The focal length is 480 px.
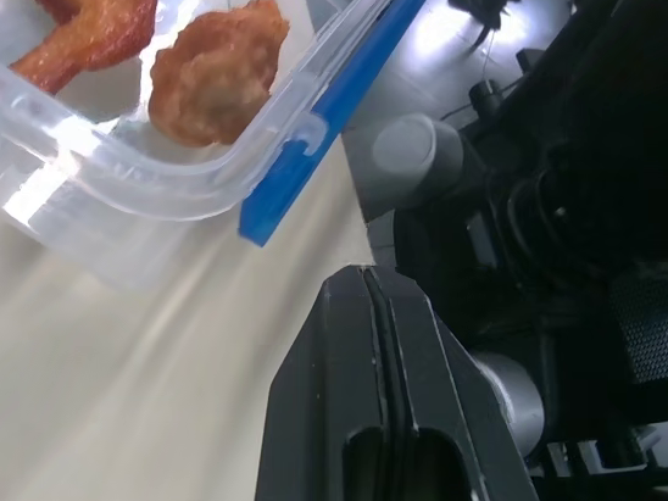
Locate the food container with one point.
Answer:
(124, 187)

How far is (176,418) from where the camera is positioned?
0.140m

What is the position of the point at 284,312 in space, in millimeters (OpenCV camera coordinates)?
(-17, 22, 169)

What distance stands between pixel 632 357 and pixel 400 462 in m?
0.533

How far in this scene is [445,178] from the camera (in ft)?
1.467

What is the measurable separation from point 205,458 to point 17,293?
0.073m

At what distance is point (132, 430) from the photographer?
134mm

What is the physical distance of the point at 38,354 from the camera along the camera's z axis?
0.133m

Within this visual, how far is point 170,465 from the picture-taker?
0.441 feet

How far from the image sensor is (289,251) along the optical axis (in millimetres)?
180

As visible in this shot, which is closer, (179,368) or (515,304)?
(179,368)

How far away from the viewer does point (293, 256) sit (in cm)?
18.0

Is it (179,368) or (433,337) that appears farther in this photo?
(179,368)

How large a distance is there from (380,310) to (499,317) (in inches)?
13.52

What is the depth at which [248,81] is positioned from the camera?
16.2 centimetres

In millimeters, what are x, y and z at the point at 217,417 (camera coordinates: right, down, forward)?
(-35, 51, 145)

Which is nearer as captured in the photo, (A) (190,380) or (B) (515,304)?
(A) (190,380)

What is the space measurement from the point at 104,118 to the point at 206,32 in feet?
0.156
